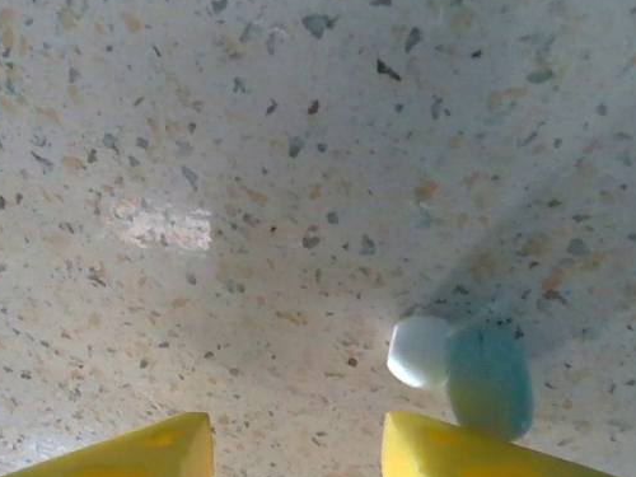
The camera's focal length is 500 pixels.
The z-distance from the camera to the point at (308, 164) is 0.081 meters.
Measured point to point, the point at (308, 164) and the point at (22, 457) are 0.119 meters apart.
Between the point at (171, 449) and the point at (205, 350), the distance is 0.031 meters.
Taking depth into account, the point at (196, 43) and the point at (182, 476) are 0.064 meters apart.
From the viewpoint of this photo, the point at (171, 449) is 0.072 meters away.
From the viewpoint of this photo, the point at (117, 127) is 0.083 meters away.
The depth of the point at (22, 457) is 0.130 meters.
The distance from the camera to the point at (205, 350) comes out to 0.102 meters.
